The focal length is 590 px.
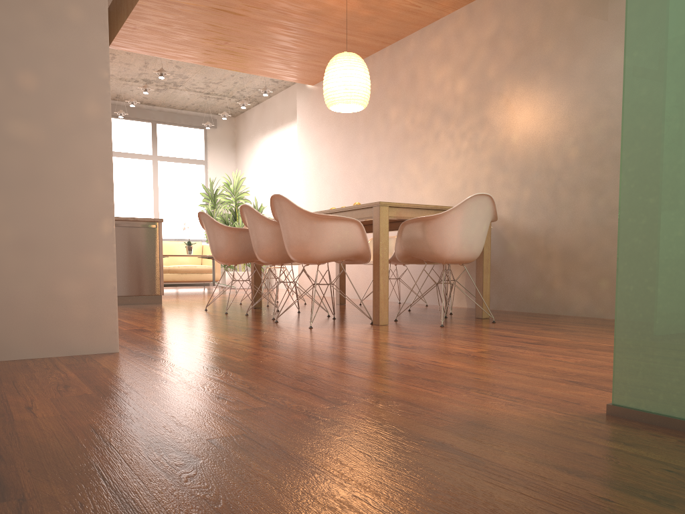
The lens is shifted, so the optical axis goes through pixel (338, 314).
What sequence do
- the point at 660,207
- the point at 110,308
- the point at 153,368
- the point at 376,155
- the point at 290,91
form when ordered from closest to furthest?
the point at 660,207
the point at 153,368
the point at 110,308
the point at 376,155
the point at 290,91

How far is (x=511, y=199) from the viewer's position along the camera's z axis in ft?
16.7

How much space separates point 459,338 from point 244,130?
950 cm

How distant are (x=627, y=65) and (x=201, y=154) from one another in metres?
11.0

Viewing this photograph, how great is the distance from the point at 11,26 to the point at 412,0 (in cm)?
394

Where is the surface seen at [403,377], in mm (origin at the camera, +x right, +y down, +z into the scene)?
(229, 222, 2068)

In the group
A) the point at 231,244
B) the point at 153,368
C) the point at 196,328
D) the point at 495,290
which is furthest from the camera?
the point at 495,290

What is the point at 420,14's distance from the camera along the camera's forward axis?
564 centimetres

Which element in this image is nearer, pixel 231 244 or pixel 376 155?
pixel 231 244

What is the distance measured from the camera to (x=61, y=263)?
2.55m

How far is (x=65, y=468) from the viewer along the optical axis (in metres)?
1.14

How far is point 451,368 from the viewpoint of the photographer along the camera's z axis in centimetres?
226

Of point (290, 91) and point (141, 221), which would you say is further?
point (290, 91)

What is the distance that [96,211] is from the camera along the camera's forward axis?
261 centimetres

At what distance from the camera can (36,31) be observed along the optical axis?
244 centimetres

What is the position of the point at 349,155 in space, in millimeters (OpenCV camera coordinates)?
(139, -1934, 7196)

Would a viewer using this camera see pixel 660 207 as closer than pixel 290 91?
Yes

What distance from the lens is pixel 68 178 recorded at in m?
2.54

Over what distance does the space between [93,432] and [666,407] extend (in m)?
1.37

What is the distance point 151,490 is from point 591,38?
467cm

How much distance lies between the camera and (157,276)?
6.23 m

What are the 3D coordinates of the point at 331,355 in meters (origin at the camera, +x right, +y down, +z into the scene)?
(-0.03, 0.18, 2.61)

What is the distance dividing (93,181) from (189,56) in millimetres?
4829
